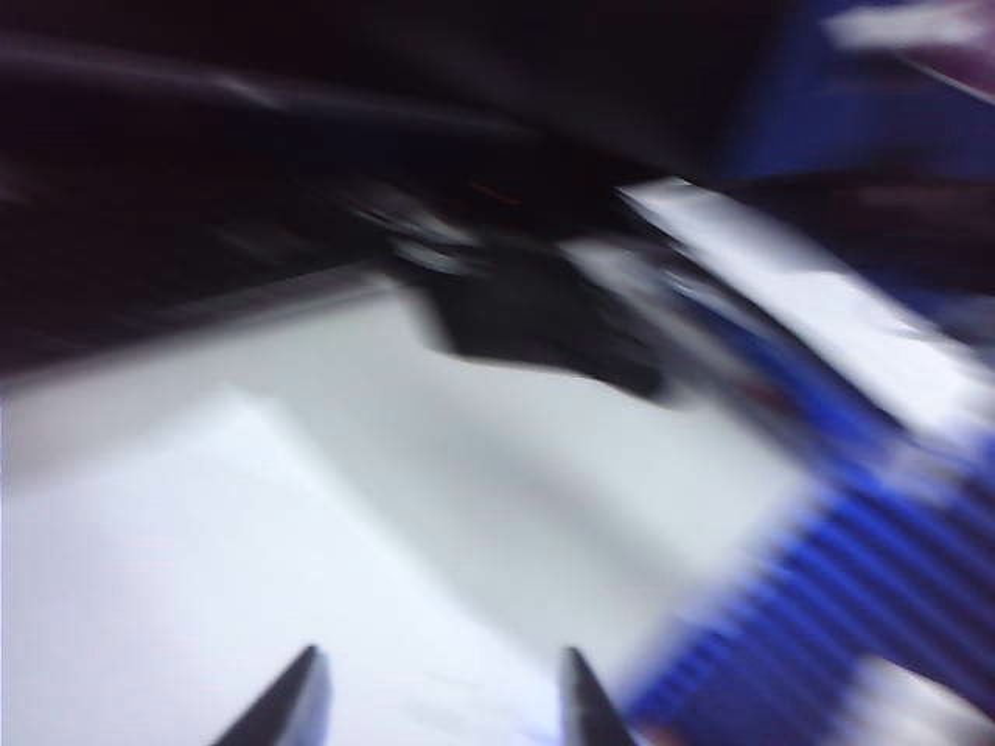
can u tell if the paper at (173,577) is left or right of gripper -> Left.
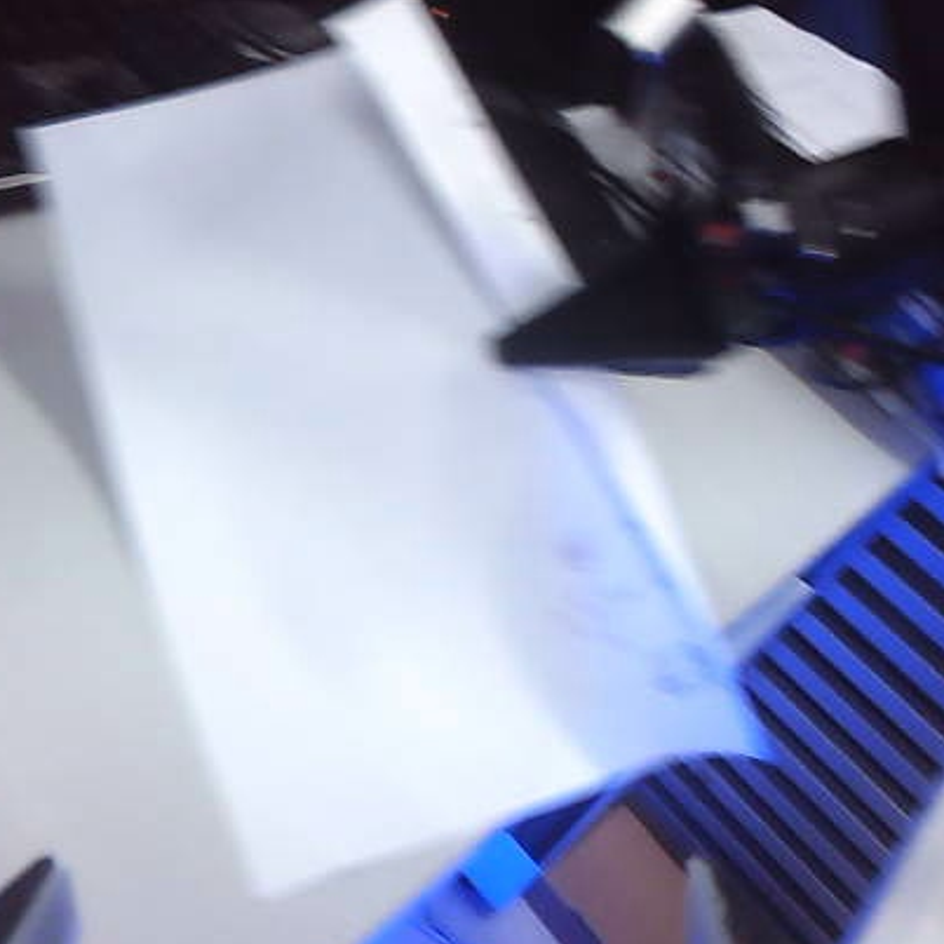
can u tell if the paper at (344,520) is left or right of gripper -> Left.
